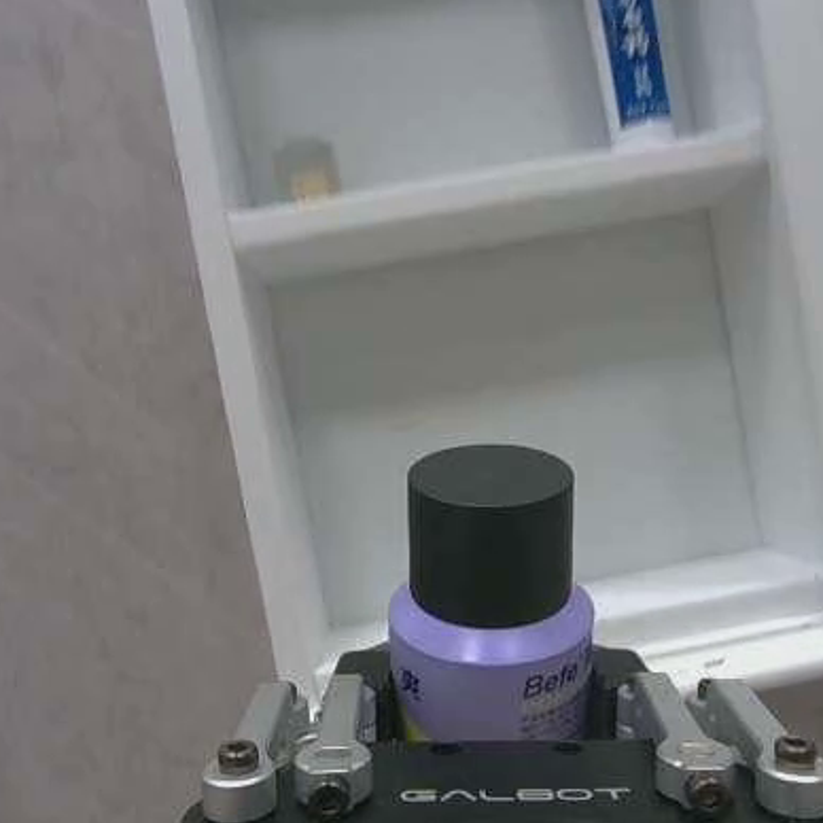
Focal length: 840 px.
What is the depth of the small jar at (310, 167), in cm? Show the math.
True size ≈ 3.4 cm
Edge pixels: (271, 174), (336, 164)
Apparent size = √((336 - 271)² + (174 - 164)²) = 66 px
Depth = focal length × true size / apparent size = 840 × 3.4 / 66 = 43.3 cm
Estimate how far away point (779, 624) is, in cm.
40.4
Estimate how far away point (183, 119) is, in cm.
37.7
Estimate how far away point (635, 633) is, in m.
0.407
